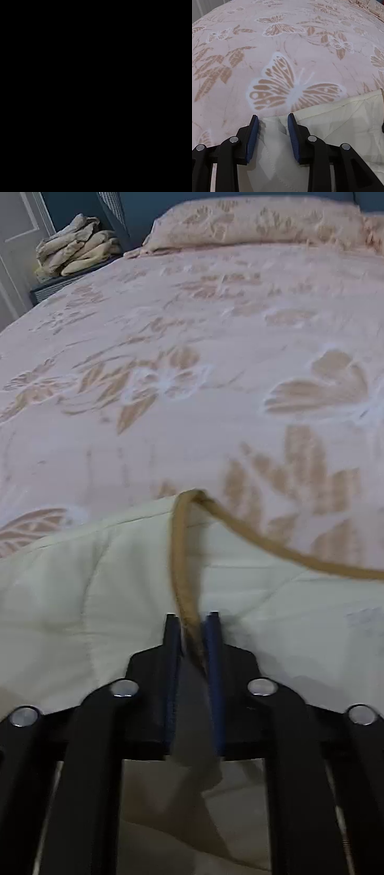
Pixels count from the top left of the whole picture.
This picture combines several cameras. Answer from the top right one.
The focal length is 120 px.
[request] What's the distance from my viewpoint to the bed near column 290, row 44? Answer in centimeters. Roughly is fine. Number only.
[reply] 20
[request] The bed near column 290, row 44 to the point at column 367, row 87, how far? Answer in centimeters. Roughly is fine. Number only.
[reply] 16
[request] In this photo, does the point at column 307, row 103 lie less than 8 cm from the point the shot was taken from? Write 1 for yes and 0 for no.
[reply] 0
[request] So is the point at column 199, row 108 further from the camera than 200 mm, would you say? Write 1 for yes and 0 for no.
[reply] 0
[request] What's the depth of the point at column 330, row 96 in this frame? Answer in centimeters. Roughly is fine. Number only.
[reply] 15
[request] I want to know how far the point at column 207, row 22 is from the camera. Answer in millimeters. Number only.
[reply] 247
